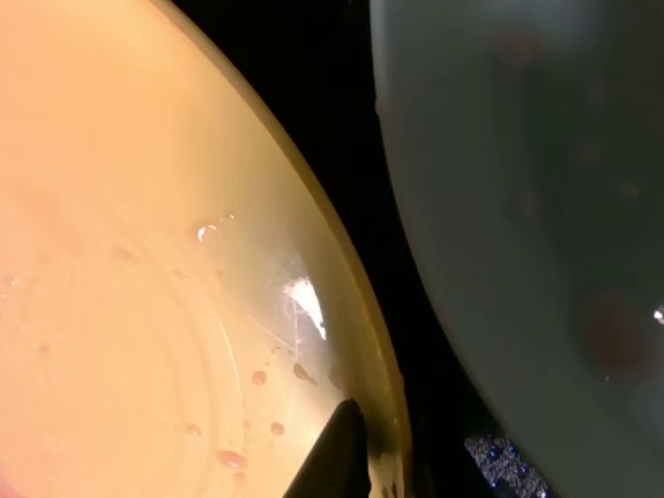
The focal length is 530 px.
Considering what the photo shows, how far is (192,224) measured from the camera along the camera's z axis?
3.97 inches

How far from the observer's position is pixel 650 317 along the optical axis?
0.08 meters

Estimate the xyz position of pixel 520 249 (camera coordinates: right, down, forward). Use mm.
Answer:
(30, 0, 82)

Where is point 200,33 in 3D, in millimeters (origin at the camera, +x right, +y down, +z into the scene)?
(-21, -35, 88)

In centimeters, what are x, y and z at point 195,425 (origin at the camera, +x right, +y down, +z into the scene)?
(-2.8, 3.7, 11.3)

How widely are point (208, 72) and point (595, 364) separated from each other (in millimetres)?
81

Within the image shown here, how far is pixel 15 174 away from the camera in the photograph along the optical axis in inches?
4.28

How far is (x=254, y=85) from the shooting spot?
0.09 metres

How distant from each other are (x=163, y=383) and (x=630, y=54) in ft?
0.34

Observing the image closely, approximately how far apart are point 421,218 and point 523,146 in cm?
1.9

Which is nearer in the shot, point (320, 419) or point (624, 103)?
point (624, 103)

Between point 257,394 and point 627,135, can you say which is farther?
point 257,394

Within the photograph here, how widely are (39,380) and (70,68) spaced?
0.226ft

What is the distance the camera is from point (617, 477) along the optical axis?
0.285 ft

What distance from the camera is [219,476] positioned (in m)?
0.12

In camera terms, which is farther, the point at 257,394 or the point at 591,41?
the point at 257,394

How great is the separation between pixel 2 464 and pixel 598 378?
136mm

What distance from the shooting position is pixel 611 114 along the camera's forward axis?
0.07m

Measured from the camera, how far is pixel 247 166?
0.307ft

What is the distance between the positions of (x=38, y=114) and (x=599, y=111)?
9.9 cm

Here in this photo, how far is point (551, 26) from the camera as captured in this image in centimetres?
7.2
